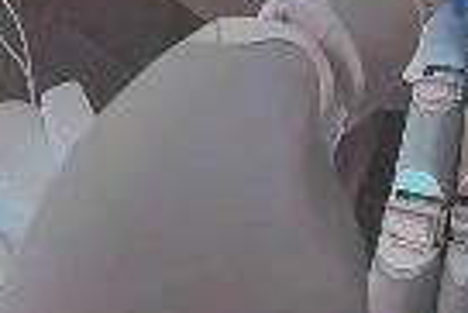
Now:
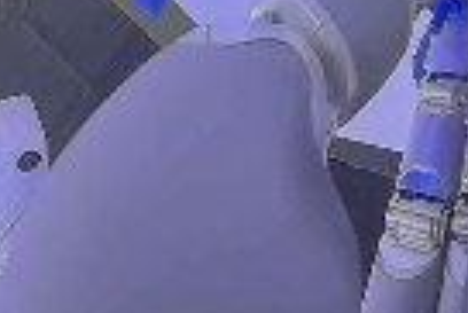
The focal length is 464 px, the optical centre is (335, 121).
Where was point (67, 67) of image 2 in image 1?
[115, 63]
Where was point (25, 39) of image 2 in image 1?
[73, 41]
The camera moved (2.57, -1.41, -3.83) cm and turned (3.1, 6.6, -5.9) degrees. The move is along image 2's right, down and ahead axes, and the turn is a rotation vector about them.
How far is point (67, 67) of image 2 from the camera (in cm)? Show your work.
Same point in image 1: (115, 63)
Lens distortion: too large to triangulate
Depth ≈ 116.8 cm
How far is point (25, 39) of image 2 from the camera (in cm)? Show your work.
Same point in image 1: (73, 41)
Lens distortion: too large to triangulate
Depth ≈ 113.2 cm
